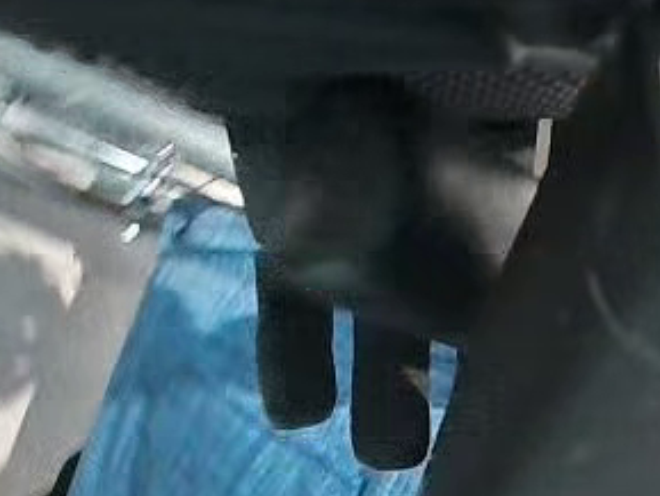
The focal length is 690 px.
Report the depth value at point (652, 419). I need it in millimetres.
Estimated at 45 millimetres.
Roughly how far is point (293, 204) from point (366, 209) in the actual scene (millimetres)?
About 7 millimetres apart.
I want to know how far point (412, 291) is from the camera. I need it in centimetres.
That's 6.9 centimetres.
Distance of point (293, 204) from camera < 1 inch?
no
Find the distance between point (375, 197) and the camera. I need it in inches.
Looks like 2.6 inches.
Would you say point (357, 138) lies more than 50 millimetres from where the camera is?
yes
